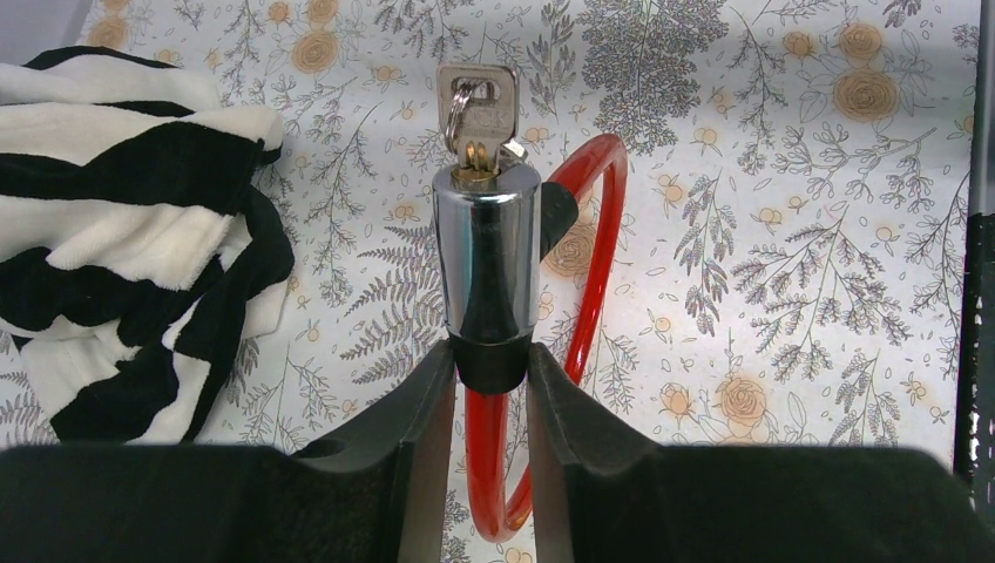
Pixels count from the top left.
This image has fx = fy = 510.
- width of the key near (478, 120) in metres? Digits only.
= 0.016
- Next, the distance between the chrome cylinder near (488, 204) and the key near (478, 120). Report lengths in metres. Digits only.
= 0.018
